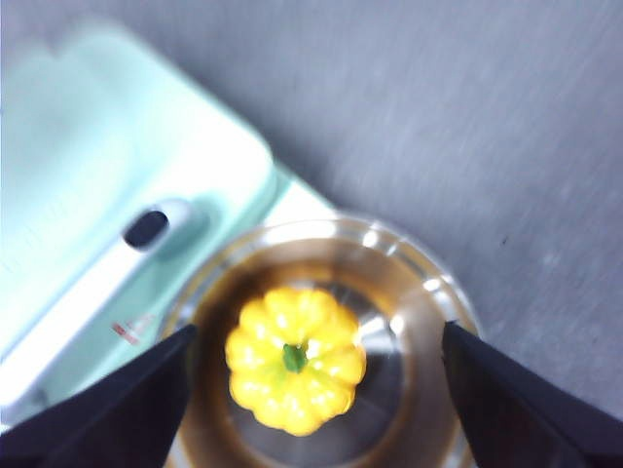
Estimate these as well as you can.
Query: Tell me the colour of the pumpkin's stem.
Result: The pumpkin's stem is green.
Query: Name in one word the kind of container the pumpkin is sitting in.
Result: Bowl
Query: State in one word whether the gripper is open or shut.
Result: Open
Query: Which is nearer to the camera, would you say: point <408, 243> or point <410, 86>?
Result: point <408, 243>
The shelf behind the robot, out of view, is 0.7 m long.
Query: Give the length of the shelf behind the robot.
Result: The shelf behind the robot is 0.7 m long.
